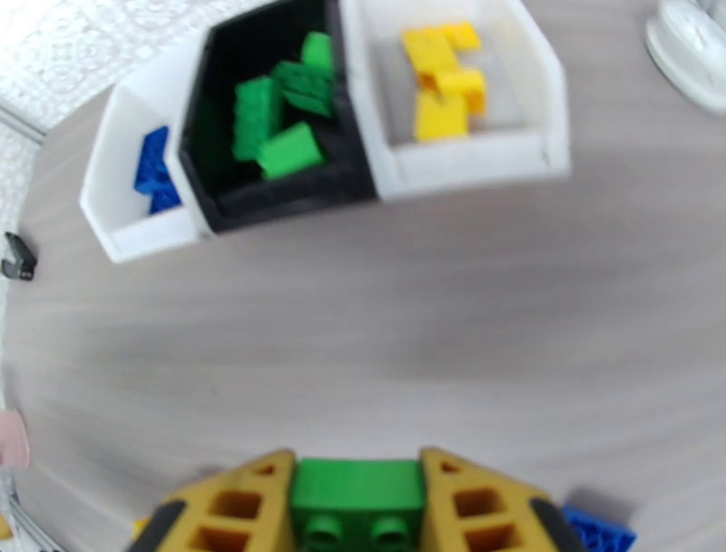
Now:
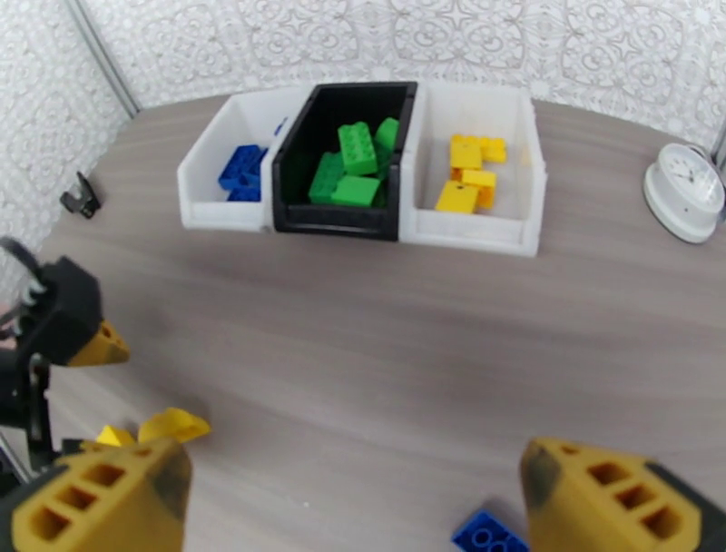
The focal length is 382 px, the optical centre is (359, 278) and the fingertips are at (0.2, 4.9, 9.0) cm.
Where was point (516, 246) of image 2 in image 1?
[544, 167]
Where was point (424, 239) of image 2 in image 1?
[415, 189]
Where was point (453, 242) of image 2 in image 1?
[456, 183]
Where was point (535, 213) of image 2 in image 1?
[559, 120]
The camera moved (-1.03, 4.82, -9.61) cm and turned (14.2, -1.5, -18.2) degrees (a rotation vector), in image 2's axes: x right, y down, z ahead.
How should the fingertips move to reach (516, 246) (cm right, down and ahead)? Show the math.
In image 1: (544, 167)
Lens distortion: small
Corrected for the turn = (544, 167) rotated by (-14.2, 1.5, 18.2) degrees = (563, 326)
Shift in y = 326 - 246 = 80 px
Pixels from centre = 326 - 278 = 48 px
Depth = (focal length * move down - pixels from centre * move ahead) / shift = (382 * 4.82 - 48 * (-9.61)) / 80 = (1841.24 - (-461.28)) / 80 = 2302.52 / 80 = 28.8 cm
Right of the camera ~ 12.8 cm
Down from the camera ~ -2.6 cm
From the fingertips = (right, down, depth) - fingertips = (12.8, -2.6, 28.8) - (0.2, 4.9, 9.0) = (12.6, -7.5, 19.8) cm
Would closing now pinch that exact spot? no
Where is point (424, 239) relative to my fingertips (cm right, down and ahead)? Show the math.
In image 1: (415, 189)
Lens distortion: small
Corrected for the turn = (415, 189) rotated by (-14.2, 1.5, 18.2) degrees = (434, 307)
Shift in y = 307 - 239 = 68 px
Pixels from centre = 307 - 278 = 29 px
Depth = (focal length * move down - pixels from centre * move ahead) / shift = (382 * 4.82 - 29 * (-9.61)) / 68 = (1841.24 - (-278.69)) / 68 = 2119.93 / 68 = 31.2 cm
Right of the camera = (x - centre x) * depth / focal length = (424 - 359) * 31.2 / 382 = 5.3 cm
Down from the camera = (y - centre y) * depth / focal length = (239 - 278) * 31.2 / 382 = -3.2 cm
From the fingertips = (right, down, depth) - fingertips = (5.3, -3.2, 31.2) - (0.2, 4.9, 9.0) = (5.1, -8.1, 22.2) cm
Would closing now pinch that exact spot? no
